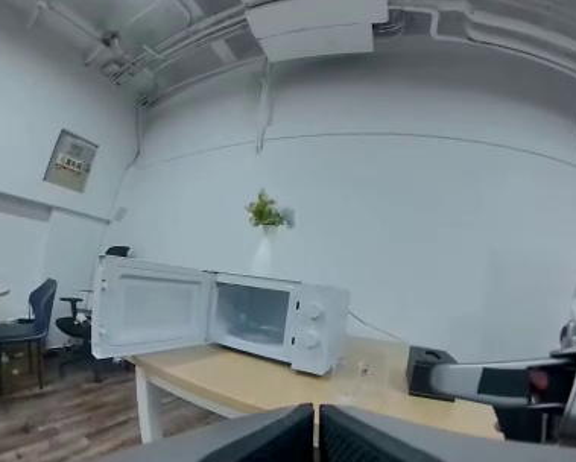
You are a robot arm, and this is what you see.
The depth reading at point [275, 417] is 7.7 centimetres.
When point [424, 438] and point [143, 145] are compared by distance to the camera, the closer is point [424, 438].
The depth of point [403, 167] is 144.8 centimetres.
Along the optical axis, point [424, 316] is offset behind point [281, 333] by 28.0 centimetres.
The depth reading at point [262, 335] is 78.4 centimetres.
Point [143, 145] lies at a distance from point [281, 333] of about 303.0 centimetres.
